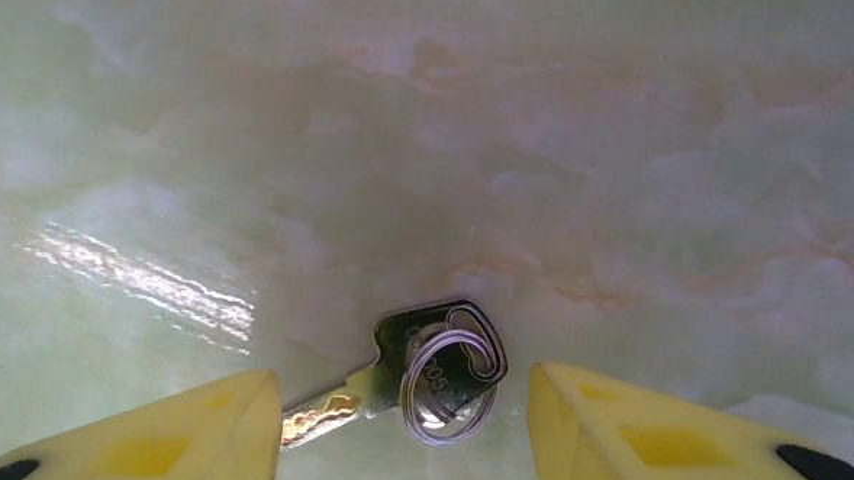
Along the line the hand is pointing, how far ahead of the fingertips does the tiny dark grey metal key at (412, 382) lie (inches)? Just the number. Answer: 0.4
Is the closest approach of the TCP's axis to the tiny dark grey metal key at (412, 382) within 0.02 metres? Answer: yes
